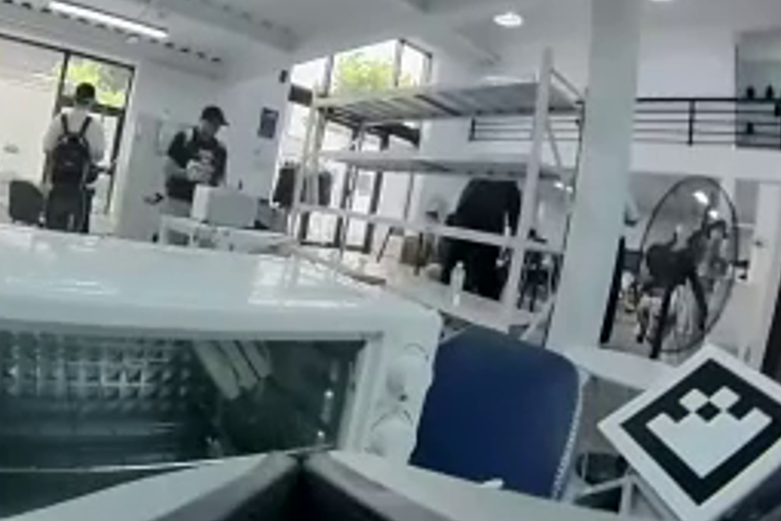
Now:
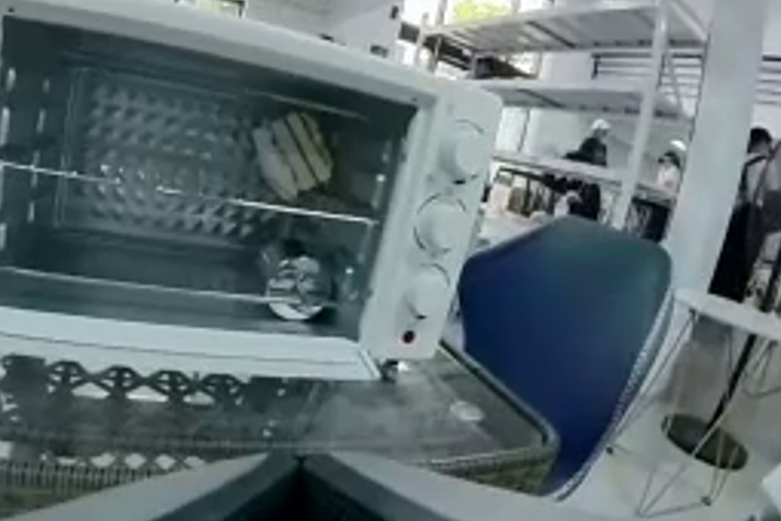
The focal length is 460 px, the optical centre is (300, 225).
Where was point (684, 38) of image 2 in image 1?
[563, 105]
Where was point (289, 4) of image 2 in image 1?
[179, 69]
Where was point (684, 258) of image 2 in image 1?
[575, 312]
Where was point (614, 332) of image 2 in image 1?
[533, 444]
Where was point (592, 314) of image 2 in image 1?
[511, 426]
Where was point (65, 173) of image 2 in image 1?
out of view
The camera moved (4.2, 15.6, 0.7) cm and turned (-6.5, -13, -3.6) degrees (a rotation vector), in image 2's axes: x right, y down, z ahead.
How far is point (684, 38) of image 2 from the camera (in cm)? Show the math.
In image 1: (563, 105)
Lens distortion: too large to triangulate
Estimated depth ≈ 192.7 cm
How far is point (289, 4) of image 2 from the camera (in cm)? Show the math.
In image 1: (179, 69)
Lens distortion: too large to triangulate
Estimated depth ≈ 524.1 cm
